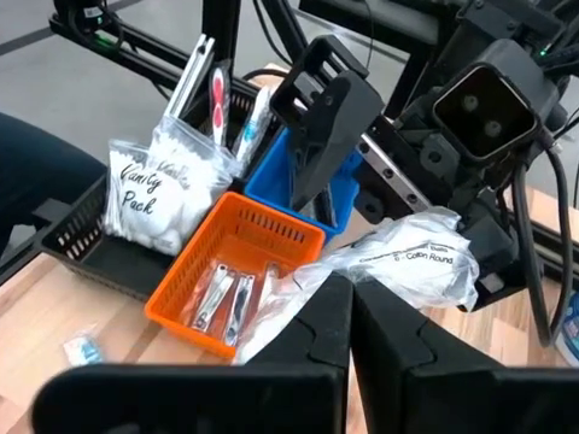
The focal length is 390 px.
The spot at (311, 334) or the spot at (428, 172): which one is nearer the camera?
The spot at (311, 334).
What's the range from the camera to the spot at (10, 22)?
1973 millimeters.
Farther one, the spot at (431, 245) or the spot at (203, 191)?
The spot at (203, 191).
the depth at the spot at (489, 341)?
419 millimeters.
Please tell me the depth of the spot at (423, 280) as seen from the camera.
114 millimeters.
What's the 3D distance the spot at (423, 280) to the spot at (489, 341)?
375 millimeters.
